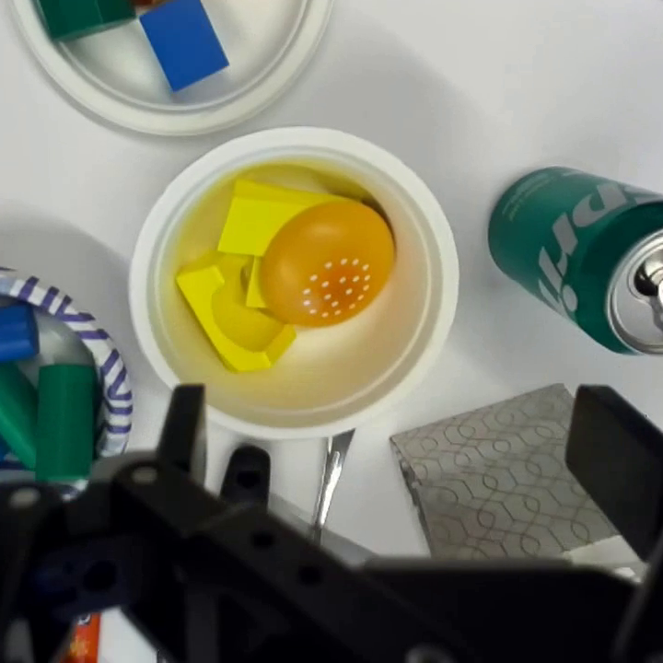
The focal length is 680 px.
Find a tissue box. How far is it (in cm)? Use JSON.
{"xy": [493, 469], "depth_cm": 35.4}
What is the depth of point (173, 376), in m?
0.328
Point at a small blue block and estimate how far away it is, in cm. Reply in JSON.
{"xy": [185, 45], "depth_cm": 27.3}
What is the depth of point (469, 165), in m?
0.352
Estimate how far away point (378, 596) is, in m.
0.079
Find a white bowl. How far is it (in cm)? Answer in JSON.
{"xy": [294, 418], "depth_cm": 33.7}
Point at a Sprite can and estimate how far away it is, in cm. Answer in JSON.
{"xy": [594, 249], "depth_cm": 26.0}
